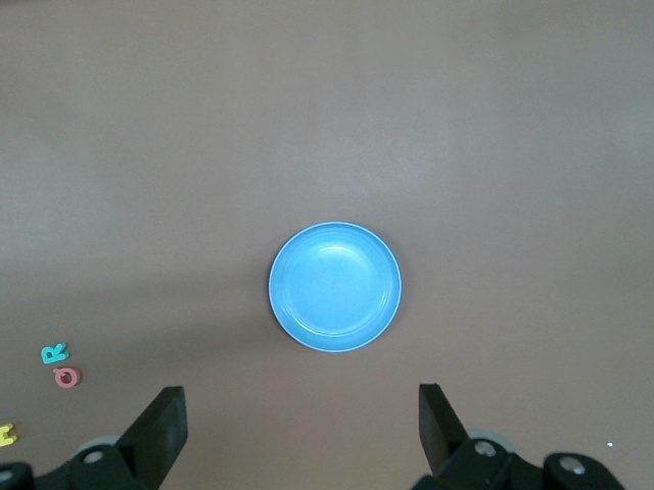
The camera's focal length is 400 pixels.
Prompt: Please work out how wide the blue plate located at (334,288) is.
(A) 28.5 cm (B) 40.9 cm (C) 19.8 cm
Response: (C) 19.8 cm

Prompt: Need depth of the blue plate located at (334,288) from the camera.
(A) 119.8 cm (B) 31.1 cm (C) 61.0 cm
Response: (C) 61.0 cm

